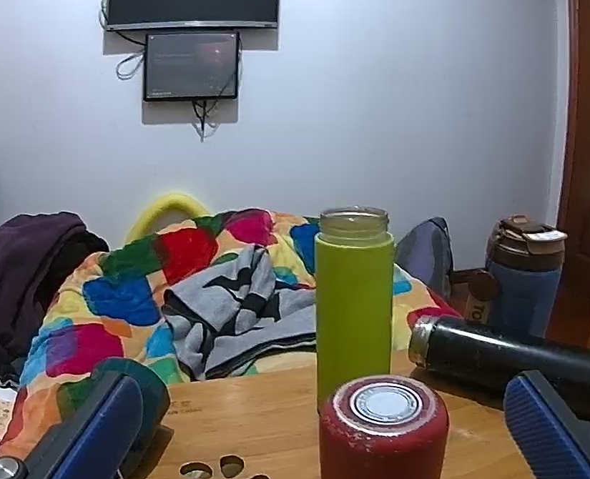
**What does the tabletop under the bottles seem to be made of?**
Wood

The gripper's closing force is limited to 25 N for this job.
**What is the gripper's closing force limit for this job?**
The closing force limit is 25 N.

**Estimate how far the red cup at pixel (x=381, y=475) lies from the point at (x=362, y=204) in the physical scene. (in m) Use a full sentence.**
The Euclidean distance from the point at (x=362, y=204) to the red cup at pixel (x=381, y=475) measures 2.04 m.

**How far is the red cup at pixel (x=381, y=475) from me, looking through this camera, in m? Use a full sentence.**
The distance from the camera to the red cup at pixel (x=381, y=475) is 0.17 m.

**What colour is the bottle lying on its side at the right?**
Black

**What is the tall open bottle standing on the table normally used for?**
It is normally used for holding drinks.

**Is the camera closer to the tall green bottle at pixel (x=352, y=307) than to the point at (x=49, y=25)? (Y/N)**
Y

